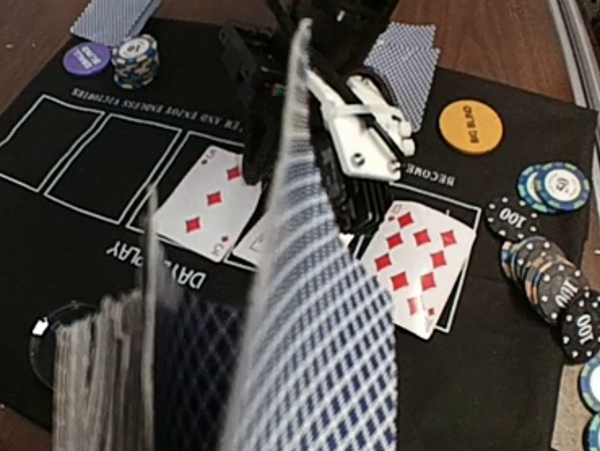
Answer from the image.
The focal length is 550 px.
Point (473, 106) appears at a camera distance of 40.1 cm.
From the lens, point (249, 4) is about 51.9 cm away.
In this image, the depth of point (43, 241) is roughly 35.7 cm.
The camera is separated from point (181, 370) by 7.3 cm.
With point (77, 381) set to zero depth, point (516, 179) sits at 31.0 cm.
